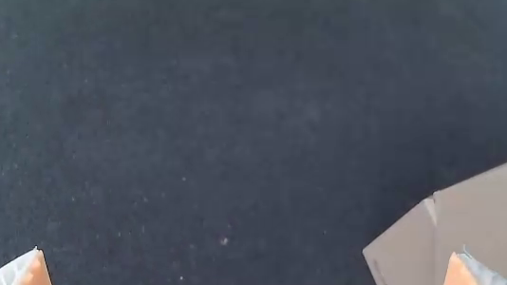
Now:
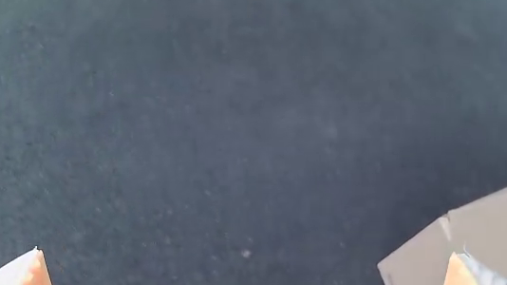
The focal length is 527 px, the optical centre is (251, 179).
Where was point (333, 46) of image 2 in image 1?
[314, 28]
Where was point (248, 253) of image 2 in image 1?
[226, 240]
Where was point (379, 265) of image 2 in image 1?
[364, 251]
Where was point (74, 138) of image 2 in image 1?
[49, 127]
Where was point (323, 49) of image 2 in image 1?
[303, 32]
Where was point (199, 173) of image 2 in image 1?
[176, 159]
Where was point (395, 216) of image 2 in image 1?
[380, 200]
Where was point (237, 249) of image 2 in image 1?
[215, 236]
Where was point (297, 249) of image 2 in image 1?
[278, 236]
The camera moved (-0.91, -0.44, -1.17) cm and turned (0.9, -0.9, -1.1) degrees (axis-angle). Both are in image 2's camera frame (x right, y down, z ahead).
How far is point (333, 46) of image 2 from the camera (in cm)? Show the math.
Same point in image 1: (314, 28)
Lens distortion: too large to triangulate
Depth by eye ≈ 43.9 cm
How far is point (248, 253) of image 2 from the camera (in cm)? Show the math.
Same point in image 1: (226, 240)
Lens distortion: small
Corrected for the turn = (226, 240) rotated by (-0.9, 0.9, 1.1) degrees = (233, 248)
Disparity in x = 233 − 248 = -15 px
Pixels from centre = 233 − 251 = -18 px
Depth = (focal length × move right − pixels from centre × move ahead) / disparity = (527 × (-0.91) − (-18) × (-1.17)) / (-15) = (-479.57 − 21.06) / (-15) = -500.63 / (-15) = 33.4 cm
